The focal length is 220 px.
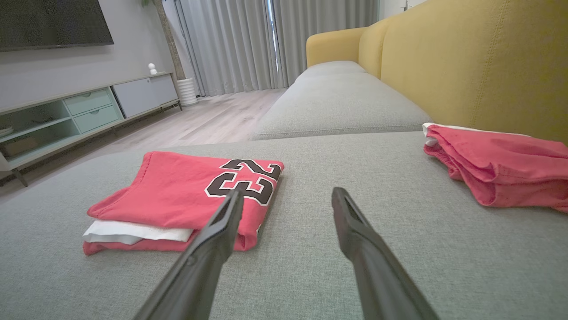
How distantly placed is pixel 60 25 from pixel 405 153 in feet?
9.37

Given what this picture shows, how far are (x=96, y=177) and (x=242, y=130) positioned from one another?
1.50 metres

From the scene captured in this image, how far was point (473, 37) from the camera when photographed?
468 millimetres

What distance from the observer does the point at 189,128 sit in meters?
2.10

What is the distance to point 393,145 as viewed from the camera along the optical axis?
14.42 inches

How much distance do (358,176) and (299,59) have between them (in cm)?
357.9

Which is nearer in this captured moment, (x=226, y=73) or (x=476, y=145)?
(x=476, y=145)

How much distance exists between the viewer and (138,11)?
2.63m

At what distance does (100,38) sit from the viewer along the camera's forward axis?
211.3cm

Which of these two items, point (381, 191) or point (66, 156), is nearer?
point (381, 191)

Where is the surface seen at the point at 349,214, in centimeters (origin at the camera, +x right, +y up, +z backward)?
(2.6, -1.5, -8.8)

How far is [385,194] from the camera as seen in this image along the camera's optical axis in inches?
9.96

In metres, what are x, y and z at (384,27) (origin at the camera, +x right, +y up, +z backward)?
(0.643, 0.956, -1.364)

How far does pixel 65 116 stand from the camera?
165.3 centimetres

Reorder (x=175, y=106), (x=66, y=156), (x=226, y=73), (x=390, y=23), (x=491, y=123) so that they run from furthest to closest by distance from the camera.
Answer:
(x=226, y=73)
(x=175, y=106)
(x=66, y=156)
(x=390, y=23)
(x=491, y=123)

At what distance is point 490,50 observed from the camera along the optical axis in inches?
17.29

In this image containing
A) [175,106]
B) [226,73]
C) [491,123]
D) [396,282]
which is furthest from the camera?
[226,73]

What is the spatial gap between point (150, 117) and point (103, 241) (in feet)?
10.39

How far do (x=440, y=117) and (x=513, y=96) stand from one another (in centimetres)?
17.1

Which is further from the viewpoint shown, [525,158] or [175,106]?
[175,106]

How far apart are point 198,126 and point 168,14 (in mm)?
2263

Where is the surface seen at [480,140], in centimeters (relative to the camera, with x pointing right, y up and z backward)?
(23.5, 4.5, -25.3)

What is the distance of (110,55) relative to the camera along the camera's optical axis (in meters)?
2.30
